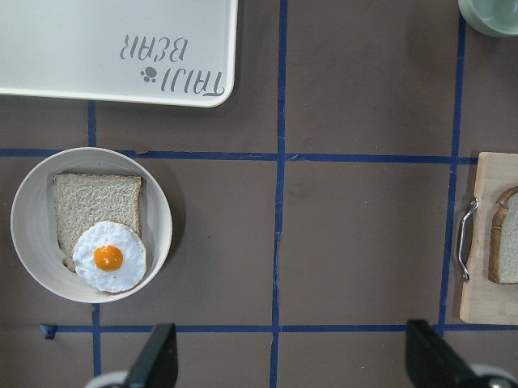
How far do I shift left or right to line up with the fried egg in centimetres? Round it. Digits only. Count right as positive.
-20

